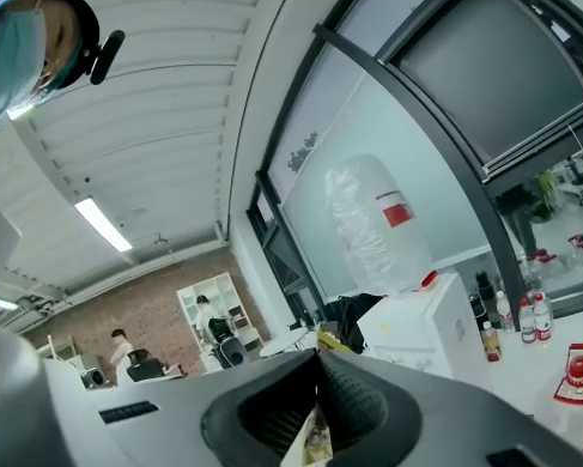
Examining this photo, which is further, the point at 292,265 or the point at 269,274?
the point at 269,274

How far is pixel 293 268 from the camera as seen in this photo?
8.456 feet

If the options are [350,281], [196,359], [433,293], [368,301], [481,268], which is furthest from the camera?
[196,359]

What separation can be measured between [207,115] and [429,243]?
241.6cm

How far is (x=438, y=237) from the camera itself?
83.5cm

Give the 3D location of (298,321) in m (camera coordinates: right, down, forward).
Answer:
(0.096, 1.455, 2.768)

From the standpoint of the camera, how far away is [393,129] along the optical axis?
91.7cm

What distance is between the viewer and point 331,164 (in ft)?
4.803

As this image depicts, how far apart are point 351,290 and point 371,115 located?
1.476 m

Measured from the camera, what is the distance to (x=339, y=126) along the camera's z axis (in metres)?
1.278

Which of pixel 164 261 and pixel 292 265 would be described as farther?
pixel 164 261

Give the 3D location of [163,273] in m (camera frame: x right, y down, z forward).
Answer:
(-2.805, 0.783, 3.514)

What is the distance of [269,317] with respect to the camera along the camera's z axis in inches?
124.11

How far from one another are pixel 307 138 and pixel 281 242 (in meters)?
1.471

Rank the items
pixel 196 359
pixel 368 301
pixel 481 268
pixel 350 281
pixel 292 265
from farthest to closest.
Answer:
pixel 196 359
pixel 292 265
pixel 350 281
pixel 368 301
pixel 481 268

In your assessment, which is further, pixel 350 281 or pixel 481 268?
pixel 350 281

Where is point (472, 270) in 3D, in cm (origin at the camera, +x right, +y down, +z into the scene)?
(113.4, 19.4, 79.3)

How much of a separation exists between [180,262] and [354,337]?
384.9 cm

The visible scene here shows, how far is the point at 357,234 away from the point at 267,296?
8.804 feet

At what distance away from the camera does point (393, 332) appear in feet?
1.529

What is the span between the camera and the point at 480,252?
0.630 m

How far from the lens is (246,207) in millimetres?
3381

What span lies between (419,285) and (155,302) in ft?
14.678
